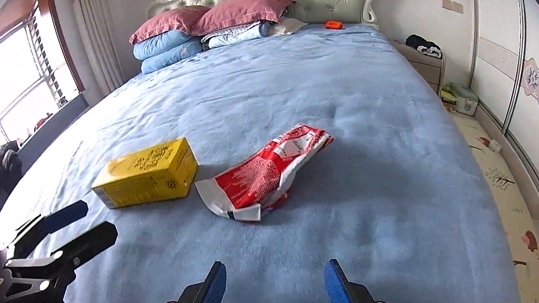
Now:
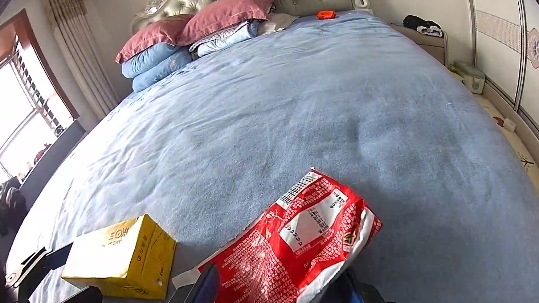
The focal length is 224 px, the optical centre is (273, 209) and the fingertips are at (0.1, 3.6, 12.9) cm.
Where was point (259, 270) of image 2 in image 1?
[258, 173]
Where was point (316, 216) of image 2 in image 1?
[297, 144]
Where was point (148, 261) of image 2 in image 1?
[181, 165]
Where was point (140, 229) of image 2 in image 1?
[180, 143]
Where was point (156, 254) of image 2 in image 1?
[186, 165]
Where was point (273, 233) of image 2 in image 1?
[269, 153]
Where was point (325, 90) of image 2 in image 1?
[316, 85]
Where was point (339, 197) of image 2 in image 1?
[312, 134]
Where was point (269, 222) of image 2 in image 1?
[266, 150]
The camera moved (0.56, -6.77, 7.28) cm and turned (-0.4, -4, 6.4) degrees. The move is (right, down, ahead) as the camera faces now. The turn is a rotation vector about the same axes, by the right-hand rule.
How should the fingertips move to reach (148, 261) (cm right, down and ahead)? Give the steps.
Match in image 1: (181, 165)
Lens distortion: too large to triangulate
Depth by eye ≈ 12.7 cm
Right of the camera ≈ -8.2 cm
Down from the camera ≈ 3.4 cm
From the fingertips = (right, down, depth) - fingertips = (-8.2, 3.4, 12.7) - (0.1, 3.6, 12.9) = (-8.3, -0.2, -0.2) cm
Is that point where the fingertips would close? no
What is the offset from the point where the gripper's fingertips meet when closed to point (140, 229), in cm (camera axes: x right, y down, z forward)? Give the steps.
Match in image 1: (180, 143)
Lens distortion: too large to triangulate
Depth by eye ≈ 12.9 cm
Right of the camera ≈ -8.8 cm
Down from the camera ≈ 1.3 cm
From the fingertips = (right, down, depth) - fingertips = (-8.8, 1.3, 12.9) - (0.1, 3.6, 12.9) = (-8.9, -2.3, 0.0) cm
Is that point where the fingertips would close? no
